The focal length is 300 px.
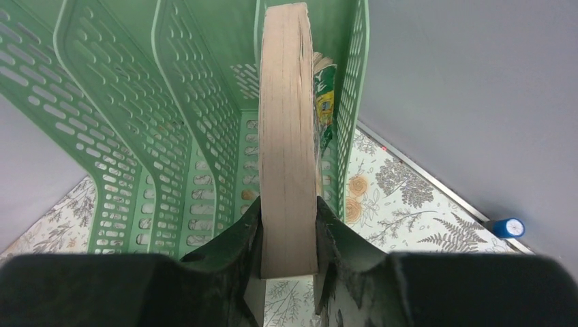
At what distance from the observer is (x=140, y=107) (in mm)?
340

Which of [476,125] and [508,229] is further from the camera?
[508,229]

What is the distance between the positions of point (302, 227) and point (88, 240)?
1.229 ft

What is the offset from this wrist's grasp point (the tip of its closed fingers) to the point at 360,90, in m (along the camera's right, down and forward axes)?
(0.057, -0.080, 0.090)

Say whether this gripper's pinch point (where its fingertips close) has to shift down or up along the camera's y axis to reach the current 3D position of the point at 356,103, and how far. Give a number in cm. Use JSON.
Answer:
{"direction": "up", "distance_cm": 7.3}

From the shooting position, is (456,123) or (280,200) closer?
(280,200)

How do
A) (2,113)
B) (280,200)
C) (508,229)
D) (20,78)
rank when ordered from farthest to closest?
(508,229), (2,113), (20,78), (280,200)

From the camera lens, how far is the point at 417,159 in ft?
1.51

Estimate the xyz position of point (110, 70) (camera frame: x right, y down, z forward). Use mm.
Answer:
(-179, -95, 287)

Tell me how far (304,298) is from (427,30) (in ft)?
1.19

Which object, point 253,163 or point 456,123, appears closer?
point 456,123

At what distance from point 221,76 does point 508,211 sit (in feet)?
1.45

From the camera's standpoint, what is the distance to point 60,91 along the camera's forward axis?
0.32 metres

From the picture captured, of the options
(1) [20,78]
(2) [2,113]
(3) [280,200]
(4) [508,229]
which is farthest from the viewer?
(4) [508,229]

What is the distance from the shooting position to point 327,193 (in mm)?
425

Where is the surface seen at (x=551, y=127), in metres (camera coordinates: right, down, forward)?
(0.248, -0.038, 0.278)

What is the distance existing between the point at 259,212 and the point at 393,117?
376 mm

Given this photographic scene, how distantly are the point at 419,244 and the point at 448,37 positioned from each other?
10.97 inches

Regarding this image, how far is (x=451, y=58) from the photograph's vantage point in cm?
29.7

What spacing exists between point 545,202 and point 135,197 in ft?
1.85

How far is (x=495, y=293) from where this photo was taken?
0.03 metres

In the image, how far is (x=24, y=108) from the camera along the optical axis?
28.3 centimetres

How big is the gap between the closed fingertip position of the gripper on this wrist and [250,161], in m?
0.33

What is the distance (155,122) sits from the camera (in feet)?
1.22

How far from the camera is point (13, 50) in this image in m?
0.27

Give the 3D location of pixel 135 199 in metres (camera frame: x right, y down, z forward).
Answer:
(-0.243, 0.050, 0.457)

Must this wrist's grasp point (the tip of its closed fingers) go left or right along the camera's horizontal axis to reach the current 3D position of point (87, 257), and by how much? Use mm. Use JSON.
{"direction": "left", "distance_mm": 24}
